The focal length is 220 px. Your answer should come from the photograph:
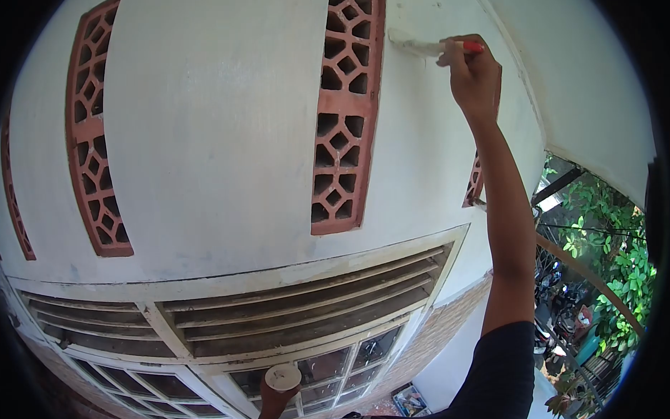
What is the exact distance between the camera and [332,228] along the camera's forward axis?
0.428 m

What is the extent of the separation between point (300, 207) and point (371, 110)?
0.684 feet

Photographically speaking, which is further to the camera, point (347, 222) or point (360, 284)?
point (360, 284)

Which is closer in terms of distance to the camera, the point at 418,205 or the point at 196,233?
the point at 196,233

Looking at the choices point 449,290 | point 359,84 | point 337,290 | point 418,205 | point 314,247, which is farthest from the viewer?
point 449,290

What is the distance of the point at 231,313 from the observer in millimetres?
460

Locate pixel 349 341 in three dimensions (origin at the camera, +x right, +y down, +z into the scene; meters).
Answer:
(0.053, 0.452, 0.659)

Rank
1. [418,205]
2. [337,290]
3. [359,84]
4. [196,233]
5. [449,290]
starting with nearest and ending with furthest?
[196,233] < [359,84] < [418,205] < [337,290] < [449,290]

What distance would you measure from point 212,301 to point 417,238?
0.509 m

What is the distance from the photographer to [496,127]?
22.0 cm

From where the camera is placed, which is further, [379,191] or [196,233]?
[379,191]

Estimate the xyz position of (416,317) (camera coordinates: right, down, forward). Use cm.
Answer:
(34.5, 44.9, 79.9)

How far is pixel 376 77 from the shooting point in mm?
326

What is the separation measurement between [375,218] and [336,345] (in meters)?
0.480

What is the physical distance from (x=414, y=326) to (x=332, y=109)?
0.945 metres

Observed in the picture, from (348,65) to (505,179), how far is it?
31.1 centimetres

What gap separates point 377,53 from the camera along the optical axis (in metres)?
0.306

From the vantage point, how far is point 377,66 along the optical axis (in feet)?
1.043

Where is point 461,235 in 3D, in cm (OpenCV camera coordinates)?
(43.1, 8.7, 65.3)

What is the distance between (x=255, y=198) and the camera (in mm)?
313

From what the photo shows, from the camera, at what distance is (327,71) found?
302 millimetres

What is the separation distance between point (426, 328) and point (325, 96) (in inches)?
41.69

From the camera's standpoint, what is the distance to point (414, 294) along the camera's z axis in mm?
773
